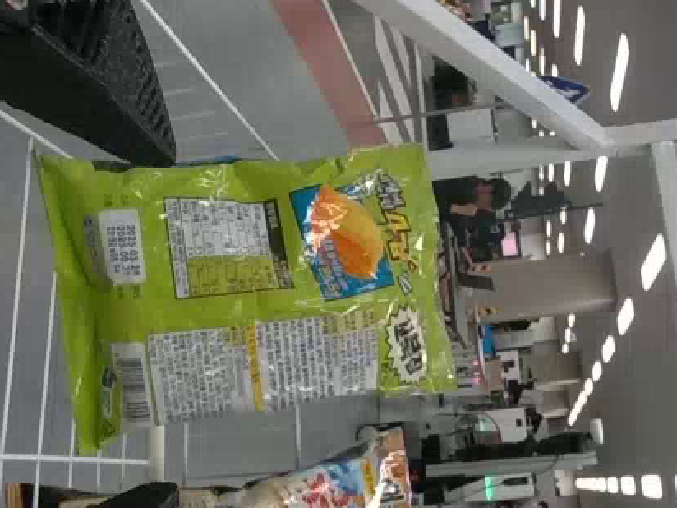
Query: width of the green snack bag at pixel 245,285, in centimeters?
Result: 14.5cm.
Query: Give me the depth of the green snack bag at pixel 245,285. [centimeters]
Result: 36.4cm.
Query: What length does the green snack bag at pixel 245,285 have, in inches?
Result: 8.6in.
